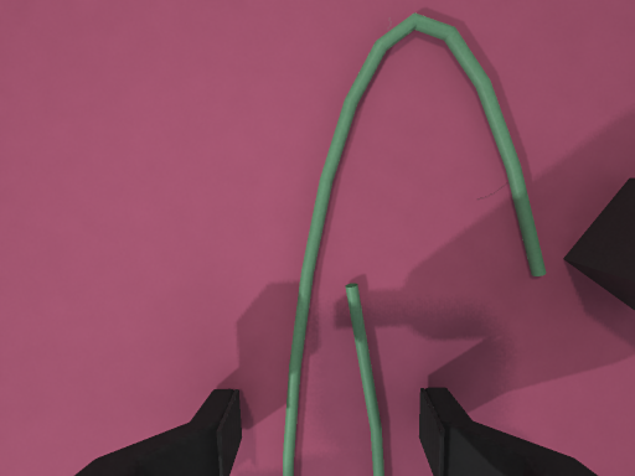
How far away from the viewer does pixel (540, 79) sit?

3.8 inches

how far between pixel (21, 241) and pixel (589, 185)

7.1 inches

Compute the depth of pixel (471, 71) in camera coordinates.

3.7 inches

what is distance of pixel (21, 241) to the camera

4.1 inches

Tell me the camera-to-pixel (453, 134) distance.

3.9 inches

